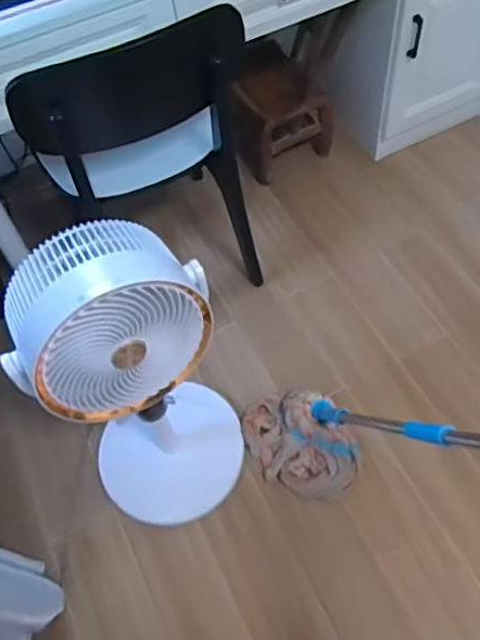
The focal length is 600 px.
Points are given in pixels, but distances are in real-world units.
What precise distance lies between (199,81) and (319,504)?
905 millimetres

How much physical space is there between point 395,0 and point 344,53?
21.8 centimetres

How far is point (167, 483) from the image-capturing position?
133.7 centimetres

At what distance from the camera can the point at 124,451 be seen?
1.348 meters

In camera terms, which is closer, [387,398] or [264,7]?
[264,7]

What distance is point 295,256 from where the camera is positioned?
170.1cm

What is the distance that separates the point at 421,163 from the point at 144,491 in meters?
1.290

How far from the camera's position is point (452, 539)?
1295mm

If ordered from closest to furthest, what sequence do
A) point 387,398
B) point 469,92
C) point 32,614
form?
point 32,614 < point 387,398 < point 469,92

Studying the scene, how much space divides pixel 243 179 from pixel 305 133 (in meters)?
0.233

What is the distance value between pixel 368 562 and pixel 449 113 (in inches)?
52.93

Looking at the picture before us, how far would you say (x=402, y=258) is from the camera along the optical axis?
5.469 ft

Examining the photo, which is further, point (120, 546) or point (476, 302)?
point (476, 302)

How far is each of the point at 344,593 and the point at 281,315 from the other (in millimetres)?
673

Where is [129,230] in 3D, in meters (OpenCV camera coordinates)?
(-0.169, -0.138, 0.925)

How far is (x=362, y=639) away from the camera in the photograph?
1.213 metres

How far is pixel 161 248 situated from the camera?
0.923 meters

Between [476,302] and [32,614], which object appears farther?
[476,302]

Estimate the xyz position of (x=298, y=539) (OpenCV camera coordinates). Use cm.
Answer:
(12.4, 46.7, 130.6)

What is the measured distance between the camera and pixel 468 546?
129.0cm

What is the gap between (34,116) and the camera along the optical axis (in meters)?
1.022

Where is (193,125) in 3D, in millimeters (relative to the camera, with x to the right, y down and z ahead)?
(-97, -412, 1258)

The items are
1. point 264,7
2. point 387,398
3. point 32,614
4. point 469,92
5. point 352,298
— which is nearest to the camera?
point 32,614
